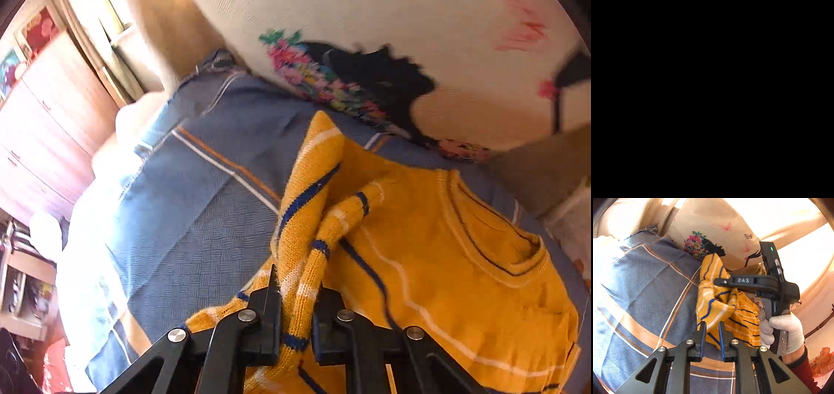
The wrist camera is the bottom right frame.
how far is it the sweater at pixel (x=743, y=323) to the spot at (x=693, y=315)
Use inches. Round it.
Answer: Looks like 6 inches.
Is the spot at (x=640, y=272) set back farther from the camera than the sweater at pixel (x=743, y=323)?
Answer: No.
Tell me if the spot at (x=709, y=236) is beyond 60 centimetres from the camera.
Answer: No.
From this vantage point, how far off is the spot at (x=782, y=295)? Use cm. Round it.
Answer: I'd say 11 centimetres.
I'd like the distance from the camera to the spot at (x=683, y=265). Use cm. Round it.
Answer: Somewhere near 29 centimetres.
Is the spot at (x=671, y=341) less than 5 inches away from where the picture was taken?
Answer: No.
